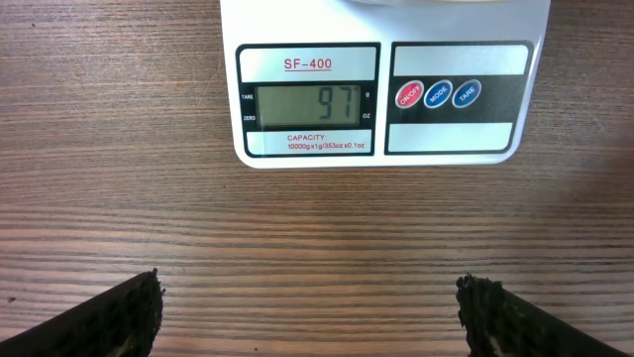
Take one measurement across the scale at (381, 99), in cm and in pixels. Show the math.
Actual size ≈ 15.1 cm
Edge pixels: (227, 84), (533, 84)
Size in the image = 533 − 227 = 306 px
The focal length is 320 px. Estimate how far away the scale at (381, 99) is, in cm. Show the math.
Depth = focal length × actual size ÷ size in the image = 320 × 15.1 ÷ 306 = 15.8 cm
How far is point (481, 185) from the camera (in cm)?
19.3
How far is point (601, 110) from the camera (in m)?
0.182
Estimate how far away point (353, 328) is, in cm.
22.0
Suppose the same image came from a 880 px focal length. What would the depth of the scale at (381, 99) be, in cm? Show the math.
Depth = focal length × actual size ÷ size in the image = 880 × 15.1 ÷ 306 = 43.4 cm
